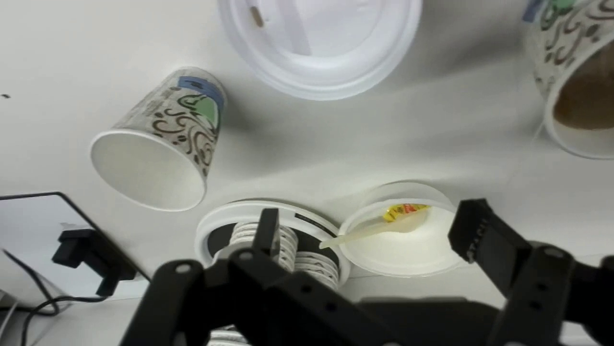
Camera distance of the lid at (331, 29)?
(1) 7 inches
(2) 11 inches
(1) 7 inches
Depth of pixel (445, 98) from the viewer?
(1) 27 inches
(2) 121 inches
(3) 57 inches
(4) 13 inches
(4) 13 inches
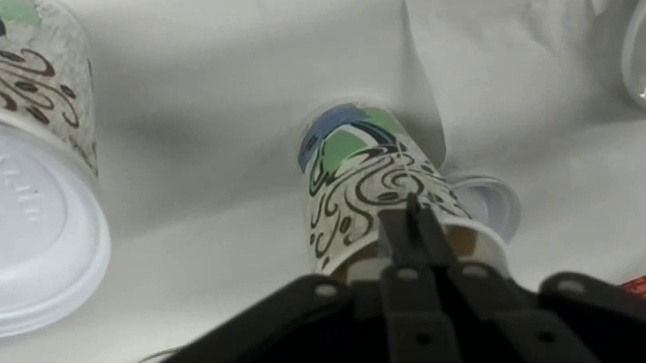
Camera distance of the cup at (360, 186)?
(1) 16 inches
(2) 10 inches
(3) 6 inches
(2) 10 inches
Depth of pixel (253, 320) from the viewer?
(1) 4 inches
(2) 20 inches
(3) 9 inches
(1) 4 inches
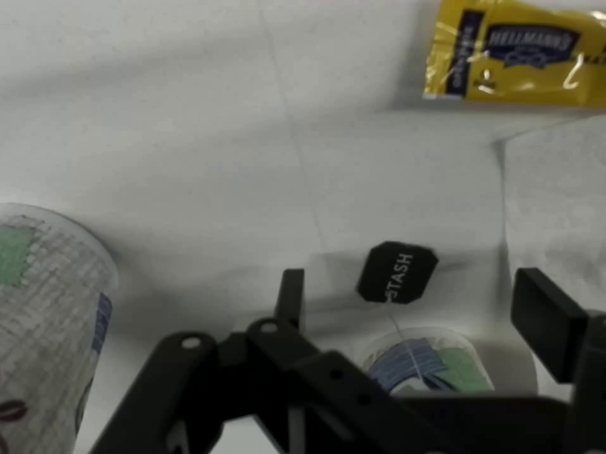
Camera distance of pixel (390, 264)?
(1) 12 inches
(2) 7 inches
(2) 7 inches
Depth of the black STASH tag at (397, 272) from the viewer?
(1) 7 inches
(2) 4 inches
(1) 7 inches
